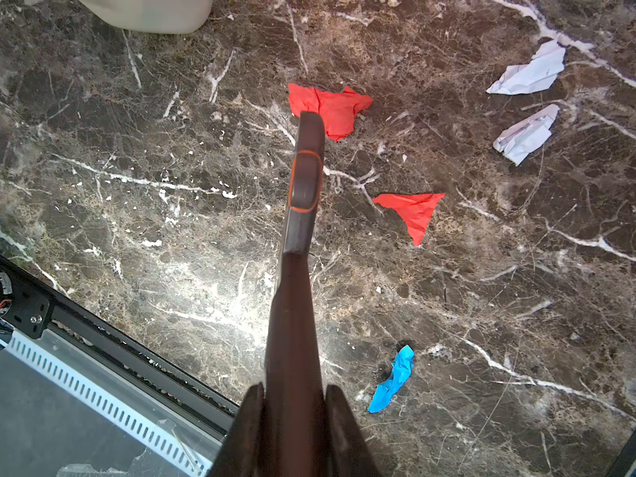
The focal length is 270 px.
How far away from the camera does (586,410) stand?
33.7 centimetres

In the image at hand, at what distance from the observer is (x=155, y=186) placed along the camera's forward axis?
0.370 meters

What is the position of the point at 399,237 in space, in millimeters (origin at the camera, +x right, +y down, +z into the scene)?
(100, 1, 349)

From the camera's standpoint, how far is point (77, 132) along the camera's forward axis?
0.377m

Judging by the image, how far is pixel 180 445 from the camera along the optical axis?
1.203ft

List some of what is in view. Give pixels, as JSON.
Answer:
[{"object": "brush", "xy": [299, 231]}]

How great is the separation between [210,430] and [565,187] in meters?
0.540

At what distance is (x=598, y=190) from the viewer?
1.101 feet

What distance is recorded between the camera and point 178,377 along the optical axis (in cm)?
37.4

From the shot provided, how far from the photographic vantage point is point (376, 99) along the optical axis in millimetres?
350

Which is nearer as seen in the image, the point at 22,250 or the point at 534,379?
the point at 534,379

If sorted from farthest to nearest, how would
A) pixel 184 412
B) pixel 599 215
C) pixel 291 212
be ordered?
pixel 184 412
pixel 599 215
pixel 291 212

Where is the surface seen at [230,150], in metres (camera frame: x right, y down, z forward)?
(-0.122, -0.112, 0.362)

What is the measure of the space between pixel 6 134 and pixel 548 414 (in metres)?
0.846

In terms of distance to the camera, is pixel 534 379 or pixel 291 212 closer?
pixel 291 212

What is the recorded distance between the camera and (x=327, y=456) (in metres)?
0.071

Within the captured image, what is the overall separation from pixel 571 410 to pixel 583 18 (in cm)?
41.5

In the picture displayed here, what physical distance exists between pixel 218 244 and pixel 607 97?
1.587 ft
